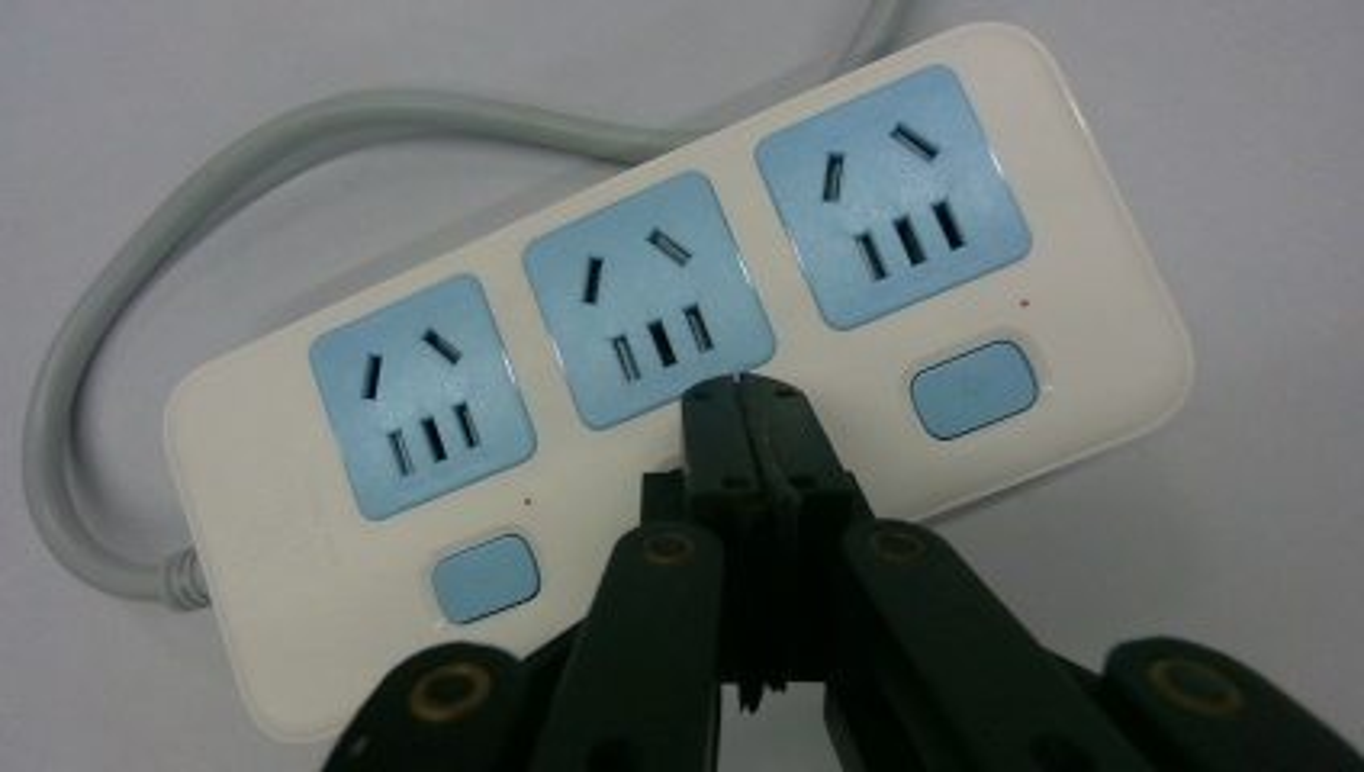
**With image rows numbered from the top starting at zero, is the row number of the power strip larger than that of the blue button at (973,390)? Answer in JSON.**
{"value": "no"}

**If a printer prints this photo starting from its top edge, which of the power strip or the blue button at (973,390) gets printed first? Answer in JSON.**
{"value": "the power strip"}

